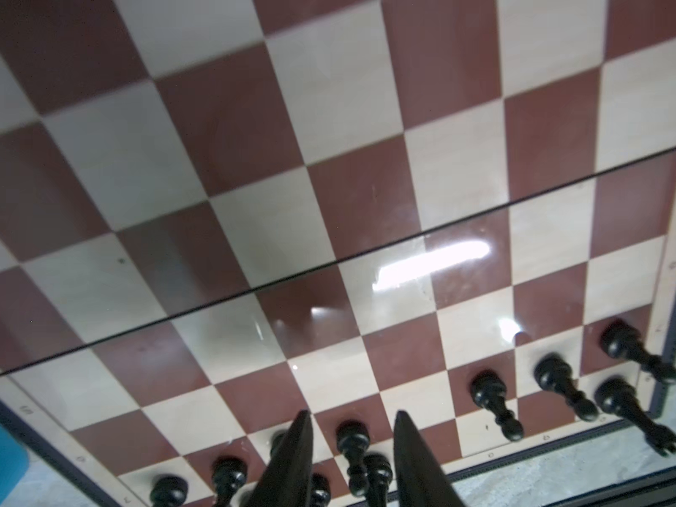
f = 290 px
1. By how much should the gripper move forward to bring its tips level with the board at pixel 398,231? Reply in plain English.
Along the gripper's pointing direction, the board at pixel 398,231 lies ahead of the fingertips by 3 cm.
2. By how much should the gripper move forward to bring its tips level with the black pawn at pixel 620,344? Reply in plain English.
Along the gripper's pointing direction, the black pawn at pixel 620,344 lies ahead of the fingertips by 3 cm.
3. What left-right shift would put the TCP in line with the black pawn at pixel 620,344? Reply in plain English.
The sideways correction needed to align the end effector with the black pawn at pixel 620,344 is 12 cm right.
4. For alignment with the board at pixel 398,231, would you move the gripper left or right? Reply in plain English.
The board at pixel 398,231 is positioned to the gripper's right.
